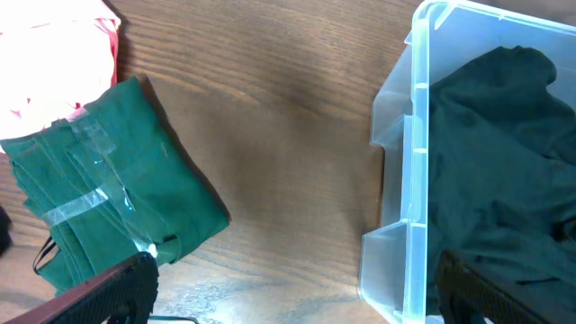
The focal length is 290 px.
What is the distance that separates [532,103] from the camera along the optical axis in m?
0.247

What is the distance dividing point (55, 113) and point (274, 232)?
0.772 ft

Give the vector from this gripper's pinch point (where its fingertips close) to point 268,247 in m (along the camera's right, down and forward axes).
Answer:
(-0.020, 0.052, 0.201)

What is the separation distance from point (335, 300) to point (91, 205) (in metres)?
0.239

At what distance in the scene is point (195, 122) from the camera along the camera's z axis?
32.0 cm

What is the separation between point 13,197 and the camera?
27.6 cm

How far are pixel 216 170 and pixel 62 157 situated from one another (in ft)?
0.430

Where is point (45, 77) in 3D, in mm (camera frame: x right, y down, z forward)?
(-228, -79, 270)

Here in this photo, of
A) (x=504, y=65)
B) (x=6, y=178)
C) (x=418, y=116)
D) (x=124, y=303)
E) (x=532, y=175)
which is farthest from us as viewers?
(x=6, y=178)

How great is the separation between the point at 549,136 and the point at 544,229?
2.98 inches

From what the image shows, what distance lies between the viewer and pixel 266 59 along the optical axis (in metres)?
0.351

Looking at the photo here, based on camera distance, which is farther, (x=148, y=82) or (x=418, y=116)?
(x=148, y=82)

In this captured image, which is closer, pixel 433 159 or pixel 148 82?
pixel 433 159

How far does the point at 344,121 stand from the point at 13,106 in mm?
327

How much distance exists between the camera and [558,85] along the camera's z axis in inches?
10.69

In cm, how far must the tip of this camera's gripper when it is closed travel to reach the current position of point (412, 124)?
14.8

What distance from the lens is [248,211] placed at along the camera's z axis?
0.303m

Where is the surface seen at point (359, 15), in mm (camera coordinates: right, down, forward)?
(93, -195, 386)

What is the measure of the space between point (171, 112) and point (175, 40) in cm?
9.2

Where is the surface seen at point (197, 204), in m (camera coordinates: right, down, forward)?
(-0.085, 0.039, 0.270)

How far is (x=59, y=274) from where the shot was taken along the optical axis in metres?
0.228

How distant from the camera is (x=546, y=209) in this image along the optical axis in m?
0.222

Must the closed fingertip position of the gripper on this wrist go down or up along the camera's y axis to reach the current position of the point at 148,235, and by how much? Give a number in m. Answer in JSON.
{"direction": "down", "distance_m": 0.028}

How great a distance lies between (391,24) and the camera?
15.33 inches

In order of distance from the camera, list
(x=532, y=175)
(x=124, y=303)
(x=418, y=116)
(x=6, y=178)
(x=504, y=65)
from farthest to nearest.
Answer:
(x=6, y=178) → (x=504, y=65) → (x=532, y=175) → (x=418, y=116) → (x=124, y=303)

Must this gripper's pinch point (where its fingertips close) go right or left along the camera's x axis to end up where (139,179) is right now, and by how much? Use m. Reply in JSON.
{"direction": "left", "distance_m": 0.131}

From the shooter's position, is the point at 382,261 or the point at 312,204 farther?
the point at 312,204
